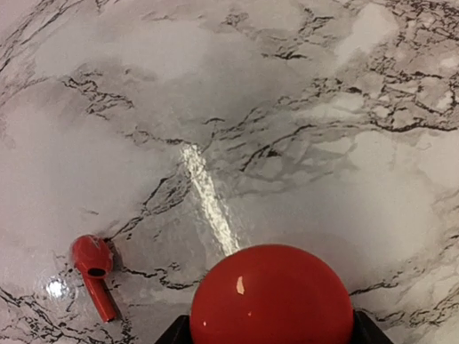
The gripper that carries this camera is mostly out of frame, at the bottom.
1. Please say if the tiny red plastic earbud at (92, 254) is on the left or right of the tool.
Confirmed: left.
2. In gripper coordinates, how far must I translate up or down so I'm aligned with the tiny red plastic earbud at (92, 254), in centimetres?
Shift 2.6 cm up.
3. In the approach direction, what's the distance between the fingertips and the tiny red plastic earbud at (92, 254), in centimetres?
I'd say 0.6 cm.
